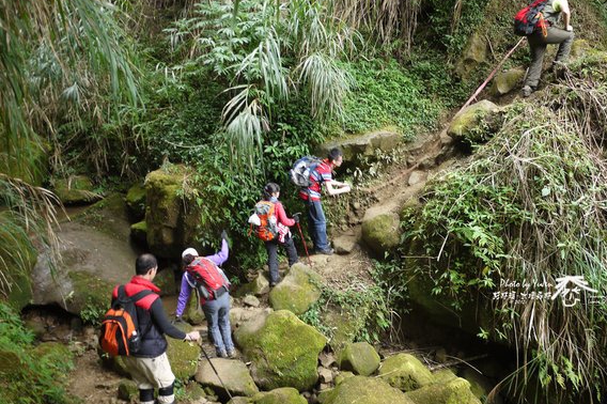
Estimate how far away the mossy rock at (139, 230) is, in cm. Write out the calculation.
Opposite edges: (142, 219), (142, 243)
True size ≈ 34.2 cm
Size in the image = 243 − 219 = 24 px
Focal length ≈ 470 px
Distance from the camera = focal length × true size / size in the image = 470 × 34.2 / 24 = 669.8 cm
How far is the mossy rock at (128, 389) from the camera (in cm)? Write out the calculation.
Opposite edges: (127, 379), (127, 401)
True size ≈ 20.3 cm
Size in the image = 401 − 379 = 22 px
Distance from the camera = focal length × true size / size in the image = 470 × 20.3 / 22 = 433.7 cm
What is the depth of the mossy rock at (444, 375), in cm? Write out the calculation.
Opposite edges: (433, 380), (456, 375)
True size ≈ 25.8 cm
Size in the image = √((456 − 433)² + (380 − 375)²) = 24 px
Distance from the camera = focal length × true size / size in the image = 470 × 25.8 / 24 = 505.2 cm
